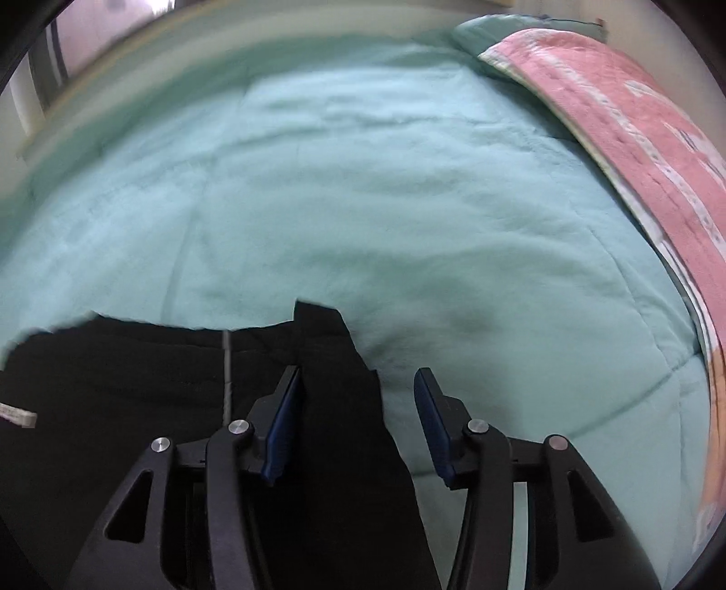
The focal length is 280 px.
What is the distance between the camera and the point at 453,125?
0.261 metres

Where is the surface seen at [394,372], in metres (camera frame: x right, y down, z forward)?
(0.016, 0.037, 0.147)

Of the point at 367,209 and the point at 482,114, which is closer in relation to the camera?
the point at 367,209

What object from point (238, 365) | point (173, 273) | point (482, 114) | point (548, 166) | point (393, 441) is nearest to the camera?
point (393, 441)

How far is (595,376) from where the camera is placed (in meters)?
0.133

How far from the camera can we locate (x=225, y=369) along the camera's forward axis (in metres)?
0.152

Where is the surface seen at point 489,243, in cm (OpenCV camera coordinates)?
(9.0, -4.3, 18.5)

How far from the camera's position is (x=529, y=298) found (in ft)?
0.536

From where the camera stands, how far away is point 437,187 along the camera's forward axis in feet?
0.702

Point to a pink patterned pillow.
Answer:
[635, 132]

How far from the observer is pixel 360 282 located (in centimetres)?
17.6

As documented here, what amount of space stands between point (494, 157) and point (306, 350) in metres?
0.250

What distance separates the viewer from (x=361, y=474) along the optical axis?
113mm

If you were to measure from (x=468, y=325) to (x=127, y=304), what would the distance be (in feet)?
0.906

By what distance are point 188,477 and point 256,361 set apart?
9.6 cm

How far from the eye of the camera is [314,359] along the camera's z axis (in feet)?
0.475

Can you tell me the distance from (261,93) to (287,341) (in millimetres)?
414

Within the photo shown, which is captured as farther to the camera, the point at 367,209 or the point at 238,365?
the point at 367,209
